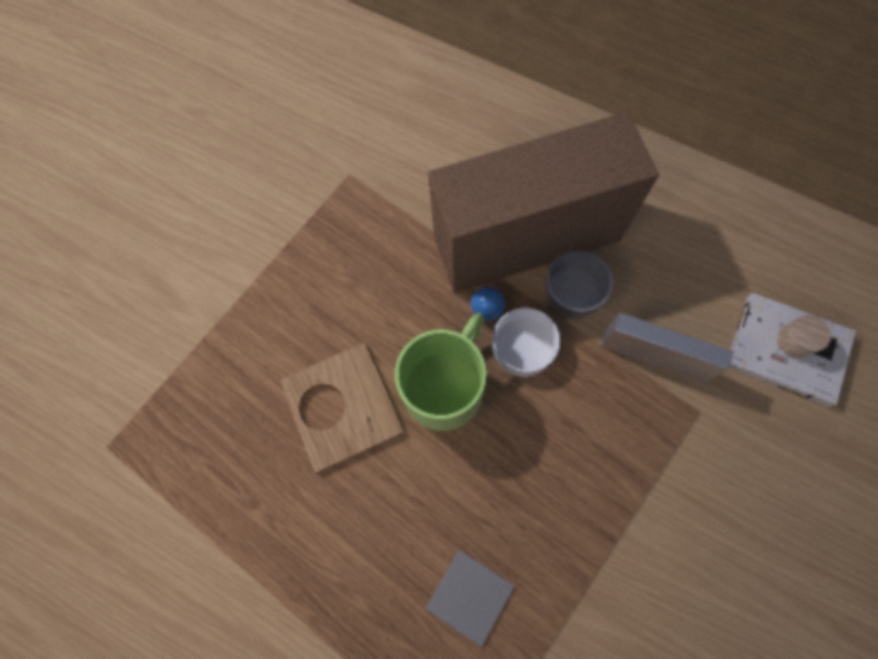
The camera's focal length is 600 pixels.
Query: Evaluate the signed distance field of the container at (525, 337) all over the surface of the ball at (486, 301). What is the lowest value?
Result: 6 mm
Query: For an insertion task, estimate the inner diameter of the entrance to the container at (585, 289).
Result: 62 mm
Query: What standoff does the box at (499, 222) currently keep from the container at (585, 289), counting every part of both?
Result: 7 mm
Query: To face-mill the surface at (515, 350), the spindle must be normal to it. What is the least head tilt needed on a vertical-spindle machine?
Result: 0 degrees
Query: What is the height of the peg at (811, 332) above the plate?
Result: 31 mm
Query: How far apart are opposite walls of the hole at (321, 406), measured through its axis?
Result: 48 mm
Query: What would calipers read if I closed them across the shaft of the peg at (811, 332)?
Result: 37 mm
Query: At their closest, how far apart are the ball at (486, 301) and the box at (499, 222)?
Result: 11 mm
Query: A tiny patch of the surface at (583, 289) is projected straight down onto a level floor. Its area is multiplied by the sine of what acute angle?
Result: 90 degrees
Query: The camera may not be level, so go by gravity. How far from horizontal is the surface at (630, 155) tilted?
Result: 0 degrees
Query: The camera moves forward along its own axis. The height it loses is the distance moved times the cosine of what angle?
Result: 17 degrees
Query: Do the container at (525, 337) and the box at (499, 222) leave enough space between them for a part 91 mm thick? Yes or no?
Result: No
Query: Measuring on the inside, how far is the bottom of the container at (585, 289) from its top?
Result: 35 mm
